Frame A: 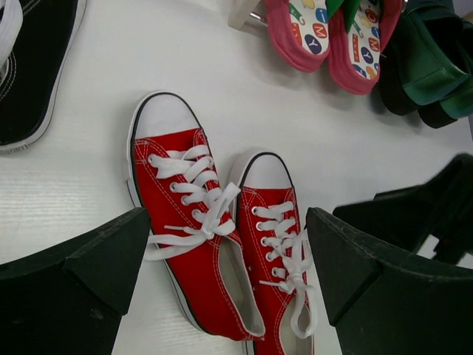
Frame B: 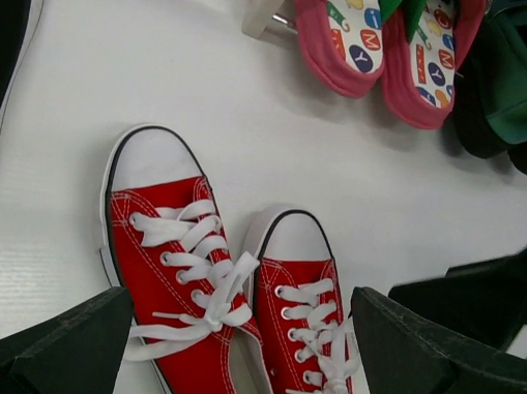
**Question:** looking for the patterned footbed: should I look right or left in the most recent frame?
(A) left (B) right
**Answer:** (B)

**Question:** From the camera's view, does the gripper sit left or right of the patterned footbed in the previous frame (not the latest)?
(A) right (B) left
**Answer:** (B)

